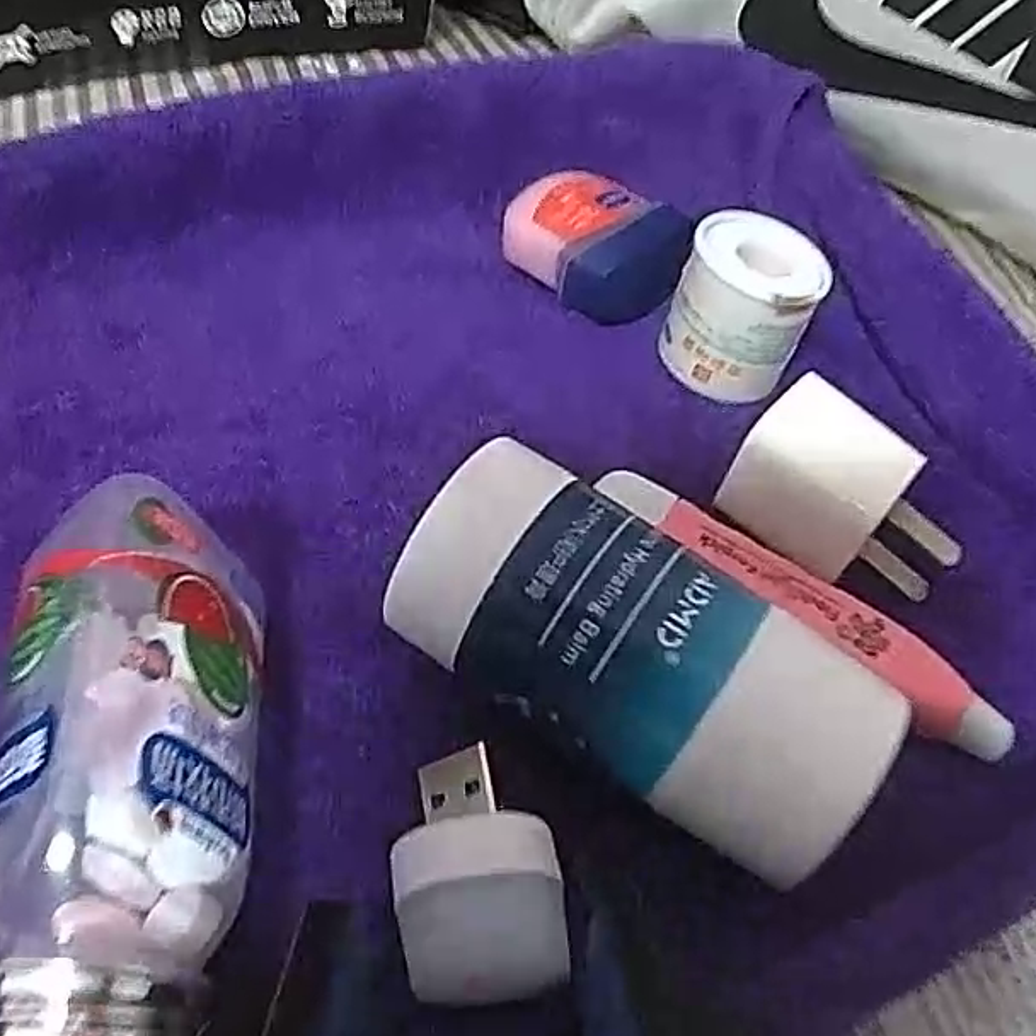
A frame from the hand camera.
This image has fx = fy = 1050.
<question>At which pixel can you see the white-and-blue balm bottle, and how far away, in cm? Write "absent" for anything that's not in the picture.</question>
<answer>(644, 651), 14.3 centimetres</answer>
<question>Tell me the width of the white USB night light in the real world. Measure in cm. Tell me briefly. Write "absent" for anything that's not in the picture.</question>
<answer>The real width of the white USB night light is roughly 2.2 centimetres.</answer>
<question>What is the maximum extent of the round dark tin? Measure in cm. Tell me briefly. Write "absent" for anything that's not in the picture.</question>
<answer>absent</answer>
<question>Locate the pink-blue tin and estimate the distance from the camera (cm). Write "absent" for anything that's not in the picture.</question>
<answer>(593, 232), 21.1 centimetres</answer>
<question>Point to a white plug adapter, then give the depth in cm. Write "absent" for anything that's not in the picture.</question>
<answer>(832, 481), 17.5 centimetres</answer>
